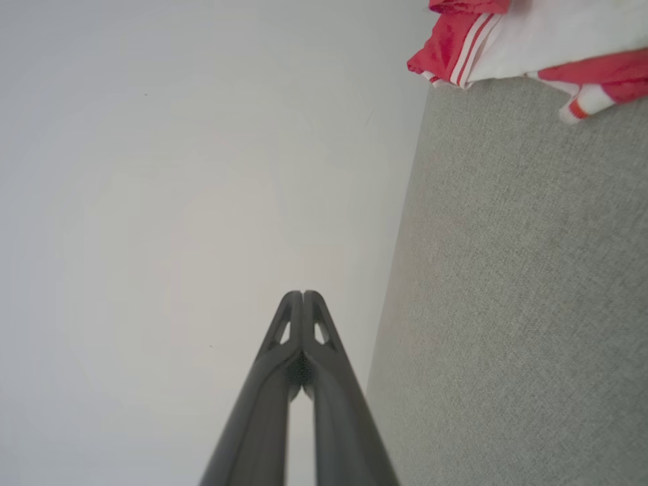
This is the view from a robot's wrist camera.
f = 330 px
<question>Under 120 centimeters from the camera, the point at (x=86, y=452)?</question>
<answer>yes</answer>
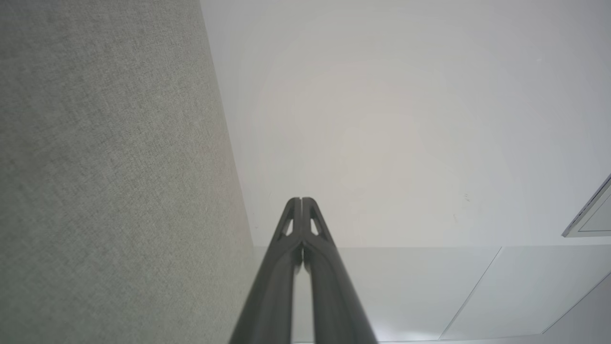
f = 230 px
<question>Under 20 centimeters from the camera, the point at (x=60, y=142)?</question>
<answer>yes</answer>
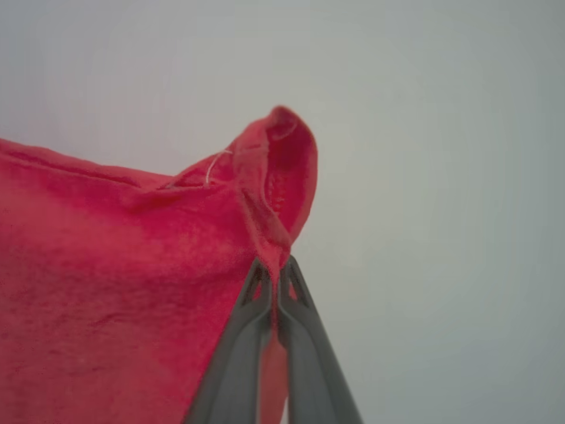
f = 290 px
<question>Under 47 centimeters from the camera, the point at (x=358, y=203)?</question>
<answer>yes</answer>
